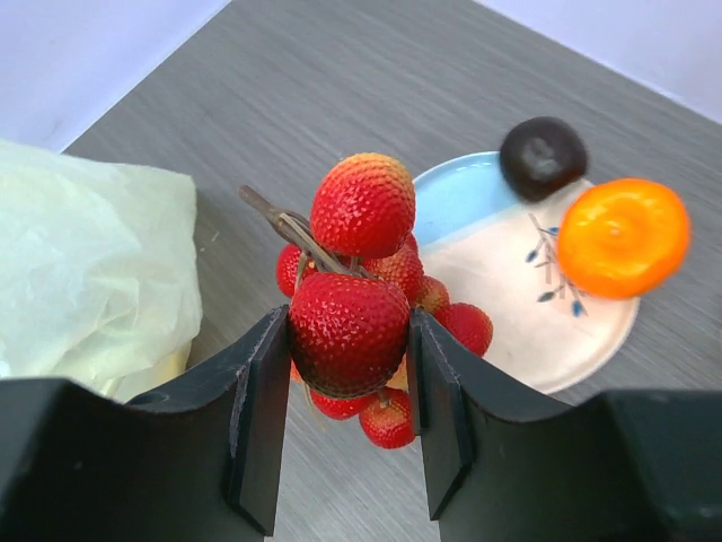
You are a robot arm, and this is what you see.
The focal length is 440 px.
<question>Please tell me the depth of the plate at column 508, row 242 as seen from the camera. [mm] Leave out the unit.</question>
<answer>361</answer>
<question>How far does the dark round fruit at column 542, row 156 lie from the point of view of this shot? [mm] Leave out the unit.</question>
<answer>321</answer>
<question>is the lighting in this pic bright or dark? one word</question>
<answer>bright</answer>
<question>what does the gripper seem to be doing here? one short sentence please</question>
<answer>it seems to be picking up or moving a bunch of strawberries.</answer>
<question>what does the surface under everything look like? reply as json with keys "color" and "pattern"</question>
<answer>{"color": "grey", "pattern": "wood grain"}</answer>
